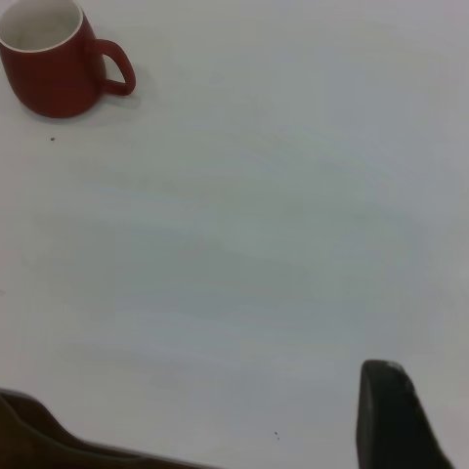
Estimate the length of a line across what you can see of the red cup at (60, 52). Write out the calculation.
Actual size ~ 8.8 cm
Edge pixels: (7, 74), (96, 39)
Size in pixels = sqrt((96 - 7)**2 + (74 - 39)**2) = 96 px
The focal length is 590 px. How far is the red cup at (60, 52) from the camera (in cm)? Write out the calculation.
Distance = focal length * actual size / size in pixels = 590 * 8.8 / 96 = 54.1 cm
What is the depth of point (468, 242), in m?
0.517
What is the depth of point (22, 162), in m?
0.573
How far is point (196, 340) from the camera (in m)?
0.481
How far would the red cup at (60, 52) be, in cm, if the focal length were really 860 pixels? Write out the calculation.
Distance = focal length * actual size / size in pixels = 860 * 8.8 / 96 = 78.8 cm
